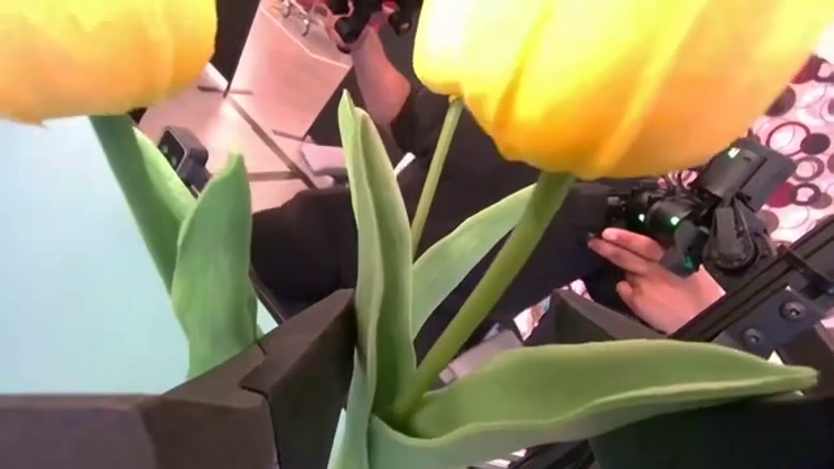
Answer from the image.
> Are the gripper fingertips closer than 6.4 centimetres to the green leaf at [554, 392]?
yes
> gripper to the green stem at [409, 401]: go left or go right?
Left, no doubt.
